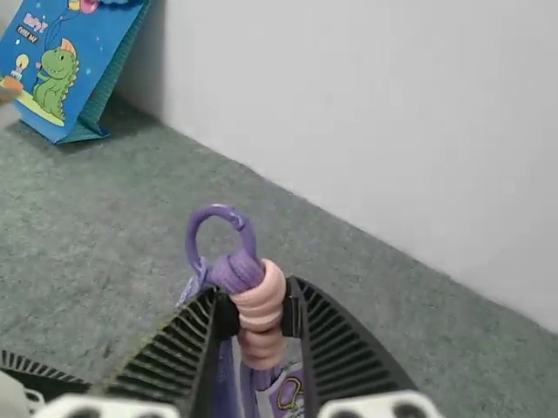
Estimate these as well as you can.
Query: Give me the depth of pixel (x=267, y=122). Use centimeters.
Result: About 55.2 centimeters.
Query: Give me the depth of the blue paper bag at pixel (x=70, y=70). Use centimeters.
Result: That's 53.8 centimeters.
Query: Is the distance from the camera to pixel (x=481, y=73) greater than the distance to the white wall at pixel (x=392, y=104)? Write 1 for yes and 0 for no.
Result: 0
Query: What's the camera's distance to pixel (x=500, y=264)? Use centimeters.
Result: 48.0 centimeters.
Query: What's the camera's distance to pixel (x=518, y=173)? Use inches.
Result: 16.6 inches.
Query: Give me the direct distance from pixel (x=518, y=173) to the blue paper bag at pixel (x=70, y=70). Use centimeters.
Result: Around 57.5 centimeters.
